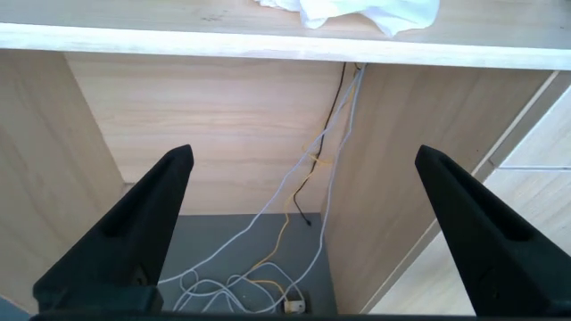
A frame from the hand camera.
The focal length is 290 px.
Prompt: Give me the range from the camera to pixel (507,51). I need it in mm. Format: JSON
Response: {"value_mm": 259}

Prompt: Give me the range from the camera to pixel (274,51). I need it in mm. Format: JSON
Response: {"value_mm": 239}

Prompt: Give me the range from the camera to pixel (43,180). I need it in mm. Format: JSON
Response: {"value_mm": 647}

